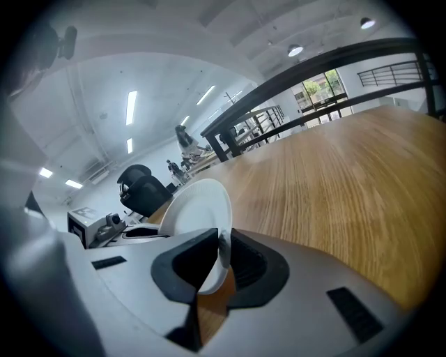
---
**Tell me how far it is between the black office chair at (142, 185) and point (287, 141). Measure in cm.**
~82.2 cm.

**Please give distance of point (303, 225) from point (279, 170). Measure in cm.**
~15.6 cm.

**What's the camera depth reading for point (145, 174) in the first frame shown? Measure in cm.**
~66.9 cm.

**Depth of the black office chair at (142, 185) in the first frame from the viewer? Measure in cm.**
~59.0 cm.

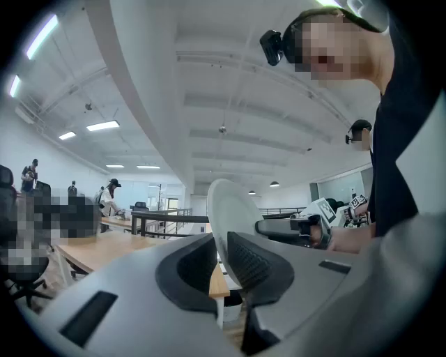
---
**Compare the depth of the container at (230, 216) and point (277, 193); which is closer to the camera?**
The container at (230, 216).

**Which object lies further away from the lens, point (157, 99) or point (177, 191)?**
Point (177, 191).

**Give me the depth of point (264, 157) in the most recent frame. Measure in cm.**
~544.6 cm.

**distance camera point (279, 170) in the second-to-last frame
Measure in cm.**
~23.9 cm.

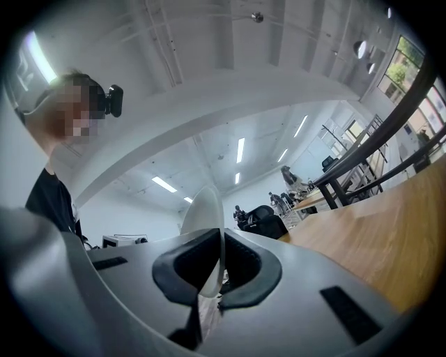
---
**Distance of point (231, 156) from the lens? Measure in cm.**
~454.7 cm.

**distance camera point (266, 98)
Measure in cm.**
~120.7 cm.

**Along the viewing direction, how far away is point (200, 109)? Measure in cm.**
~116.1 cm.

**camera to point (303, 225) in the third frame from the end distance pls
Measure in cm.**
~10.8 cm.

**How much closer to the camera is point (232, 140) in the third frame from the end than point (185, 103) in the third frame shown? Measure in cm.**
58.3 cm.

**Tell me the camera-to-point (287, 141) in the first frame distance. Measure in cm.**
~36.9 cm.

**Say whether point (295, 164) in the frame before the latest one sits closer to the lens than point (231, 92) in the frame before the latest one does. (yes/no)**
No.

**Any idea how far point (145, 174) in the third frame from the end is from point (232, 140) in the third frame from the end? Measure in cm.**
~67.0 cm.

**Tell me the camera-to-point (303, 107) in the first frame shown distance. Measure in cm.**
~487.3 cm.

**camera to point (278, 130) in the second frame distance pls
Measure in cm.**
~350.7 cm.

